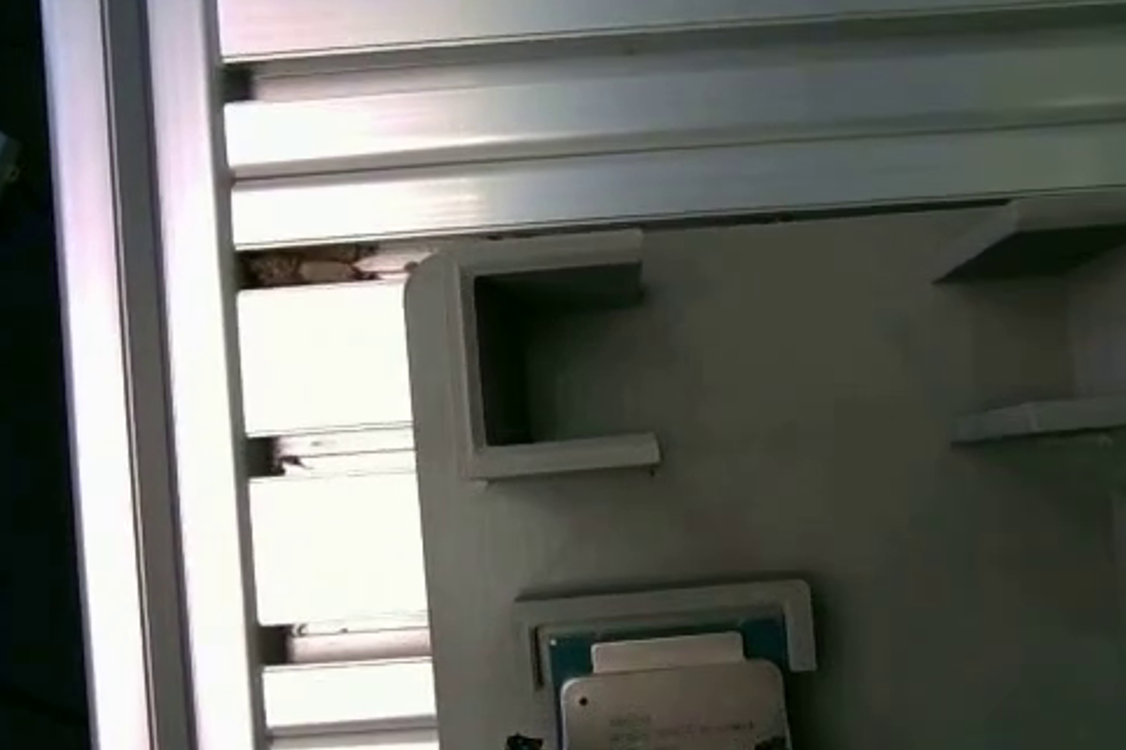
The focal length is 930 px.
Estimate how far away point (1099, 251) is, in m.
0.168
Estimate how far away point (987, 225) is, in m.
0.162
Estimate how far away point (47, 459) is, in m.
1.022
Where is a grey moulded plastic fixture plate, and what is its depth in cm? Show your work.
Position in the image: (512, 288)
Edge pixels: (522, 238), (542, 475)
Size in pixels = √((542 − 522)² + (475 − 238)²) = 238 px
Actual size ≈ 3.9 cm
Depth = focal length × actual size ÷ size in pixels = 930 × 3.9 ÷ 238 = 15.2 cm
